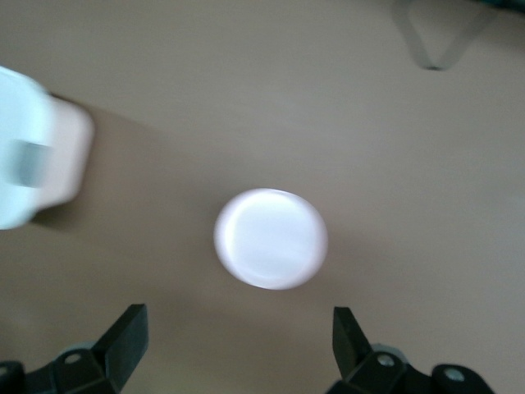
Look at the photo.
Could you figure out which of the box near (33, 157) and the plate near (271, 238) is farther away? The plate is further away.
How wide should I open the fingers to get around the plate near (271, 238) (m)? Close to 0.213 m.
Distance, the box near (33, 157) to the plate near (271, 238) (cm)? About 39.8 cm apart.
